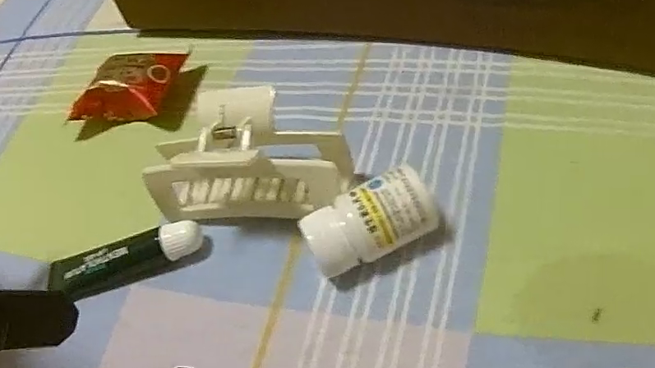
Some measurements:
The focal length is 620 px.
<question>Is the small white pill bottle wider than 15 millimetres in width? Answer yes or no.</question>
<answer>yes</answer>
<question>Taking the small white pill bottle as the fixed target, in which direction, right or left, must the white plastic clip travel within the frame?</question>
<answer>right</answer>
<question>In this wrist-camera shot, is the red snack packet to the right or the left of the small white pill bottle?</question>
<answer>left</answer>
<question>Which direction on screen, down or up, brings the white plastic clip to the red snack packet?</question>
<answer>up</answer>
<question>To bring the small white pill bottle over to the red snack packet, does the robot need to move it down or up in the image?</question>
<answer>up</answer>
